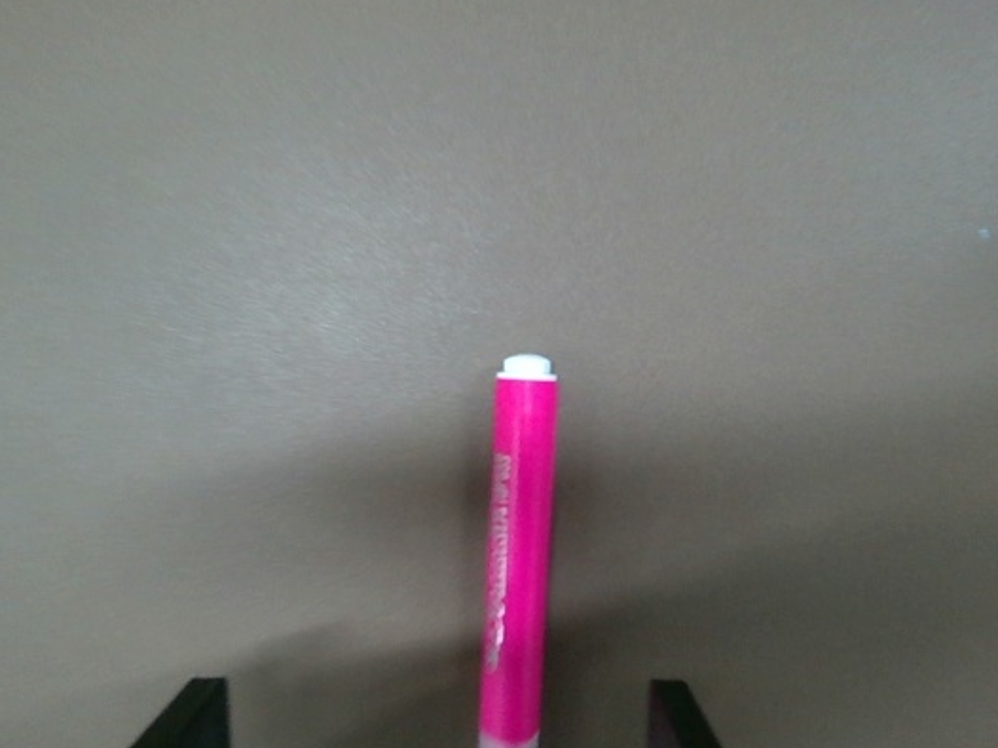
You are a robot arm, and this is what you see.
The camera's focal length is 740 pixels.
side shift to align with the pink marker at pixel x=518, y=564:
1.8cm right
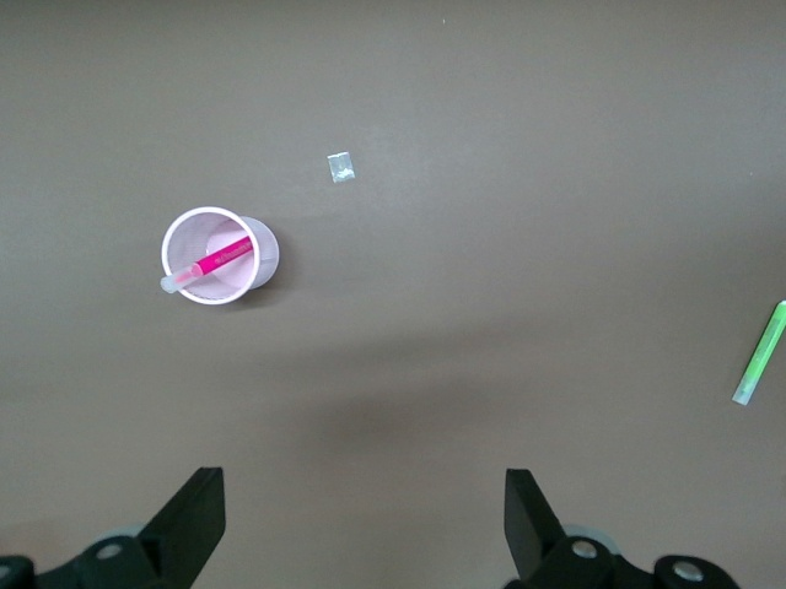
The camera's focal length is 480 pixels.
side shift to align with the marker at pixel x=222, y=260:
15.9cm left
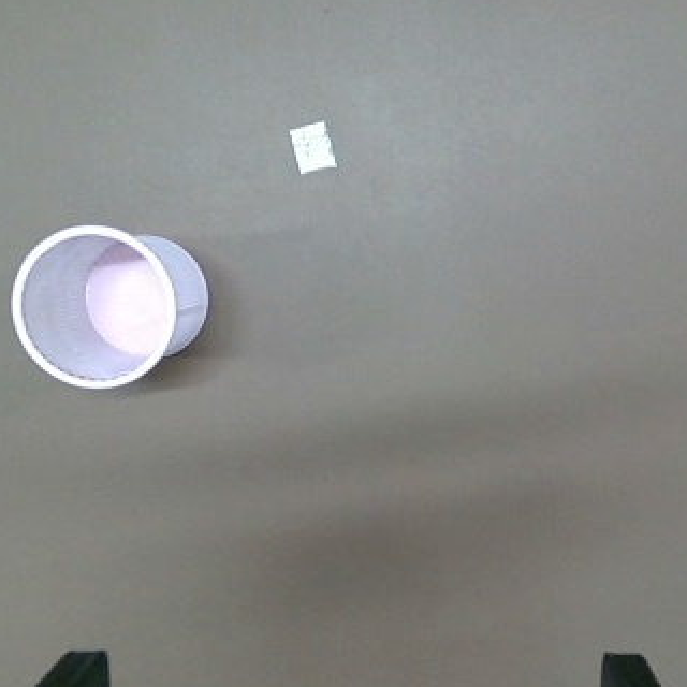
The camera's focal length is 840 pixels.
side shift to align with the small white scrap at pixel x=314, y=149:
5.2cm left
